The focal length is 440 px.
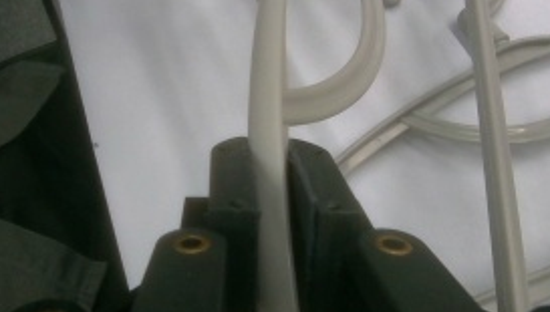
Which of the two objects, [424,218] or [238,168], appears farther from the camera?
[424,218]

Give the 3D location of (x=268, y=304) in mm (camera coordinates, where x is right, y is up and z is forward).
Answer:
(-1, -28, 82)

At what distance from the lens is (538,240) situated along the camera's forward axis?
8.02 inches

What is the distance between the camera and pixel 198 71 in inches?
9.95

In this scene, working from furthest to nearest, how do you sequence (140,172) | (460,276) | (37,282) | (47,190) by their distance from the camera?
(47,190), (37,282), (140,172), (460,276)

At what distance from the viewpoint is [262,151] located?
100 mm

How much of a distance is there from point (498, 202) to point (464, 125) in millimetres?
37

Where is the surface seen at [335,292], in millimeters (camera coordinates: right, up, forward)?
(10, -24, 79)

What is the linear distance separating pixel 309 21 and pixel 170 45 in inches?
3.33

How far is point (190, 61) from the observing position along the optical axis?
256 millimetres

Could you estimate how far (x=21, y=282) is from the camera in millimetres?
260

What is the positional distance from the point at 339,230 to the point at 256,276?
0.059 ft

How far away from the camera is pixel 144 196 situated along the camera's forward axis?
227 mm

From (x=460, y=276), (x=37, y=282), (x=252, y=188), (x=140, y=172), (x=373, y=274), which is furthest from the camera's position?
(x=37, y=282)

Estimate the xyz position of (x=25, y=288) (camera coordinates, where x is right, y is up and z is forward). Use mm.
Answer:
(-155, -83, 258)

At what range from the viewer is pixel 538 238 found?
20.4 cm

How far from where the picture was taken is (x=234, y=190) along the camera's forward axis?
84mm

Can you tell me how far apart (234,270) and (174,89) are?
0.621 ft

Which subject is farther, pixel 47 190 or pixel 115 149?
pixel 47 190

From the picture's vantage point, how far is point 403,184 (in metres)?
0.218

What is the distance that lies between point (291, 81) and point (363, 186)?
2.75 inches

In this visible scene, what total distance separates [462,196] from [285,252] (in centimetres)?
15.2

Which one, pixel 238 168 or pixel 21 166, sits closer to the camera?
pixel 238 168
